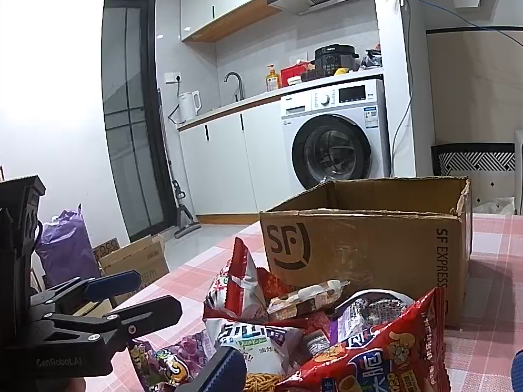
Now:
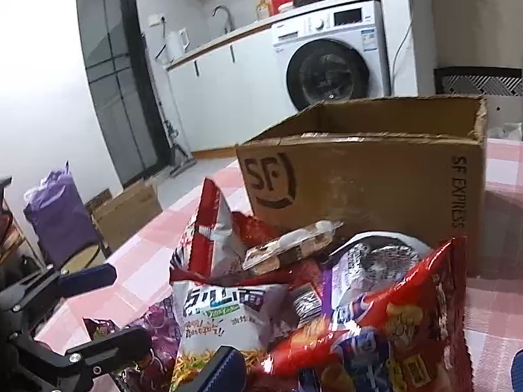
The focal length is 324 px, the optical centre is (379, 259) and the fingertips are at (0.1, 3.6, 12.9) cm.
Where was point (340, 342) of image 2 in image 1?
[355, 358]
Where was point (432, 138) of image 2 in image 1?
[421, 214]
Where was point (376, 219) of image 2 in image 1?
[375, 282]
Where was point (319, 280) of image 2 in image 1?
[327, 327]
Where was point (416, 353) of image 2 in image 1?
[410, 369]
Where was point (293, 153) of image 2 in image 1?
[310, 223]
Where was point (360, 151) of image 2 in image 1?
[364, 225]
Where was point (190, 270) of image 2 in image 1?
[226, 308]
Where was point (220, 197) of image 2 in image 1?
[247, 254]
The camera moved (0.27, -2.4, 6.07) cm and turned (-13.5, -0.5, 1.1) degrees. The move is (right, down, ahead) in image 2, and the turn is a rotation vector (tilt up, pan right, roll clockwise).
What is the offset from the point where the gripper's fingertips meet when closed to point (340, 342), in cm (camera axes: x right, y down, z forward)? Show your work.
In image 1: (355, 358)
Lens distortion: small
Corrected for the turn = (355, 358) rotated by (13.5, 0.5, -1.1) degrees = (360, 279)
Shift in y = 279 - 342 = -63 px
Pixels from centre = 279 - 259 = 20 px
Depth = (focal length × move down - pixels from centre × move ahead) / shift = (324 × (-2.4) - 20 × 6.07) / (-63) = (-777.6 - 121.4) / (-63) = -899 / (-63) = 14.3 cm
Right of the camera = (x - centre x) × depth / focal length = (340 - 379) × 14.3 / 324 = -1.7 cm
Down from the camera = (y - centre y) × depth / focal length = (342 - 259) × 14.3 / 324 = 3.7 cm
Offset = (right, down, depth) - fingertips = (-1.7, 3.7, 14.3) - (0.1, 3.6, 12.9) = (-1.8, 0.1, 1.4) cm
Is that point where the fingertips would close? maybe
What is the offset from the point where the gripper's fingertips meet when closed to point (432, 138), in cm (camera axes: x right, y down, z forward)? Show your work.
In image 1: (421, 214)
Lens distortion: small
Corrected for the turn = (421, 214) rotated by (13.5, 0.5, -1.1) degrees = (425, 131)
Shift in x = 425 - 432 = -7 px, too small to triangulate
Estimated depth ≈ 23.2 cm
Right of the camera ≈ 4.1 cm
Down from the camera ≈ -9.3 cm
Offset = (right, down, depth) - fingertips = (4.1, -9.3, 23.2) - (0.1, 3.6, 12.9) = (4.0, -12.9, 10.3) cm
Is that point where the fingertips would close? no
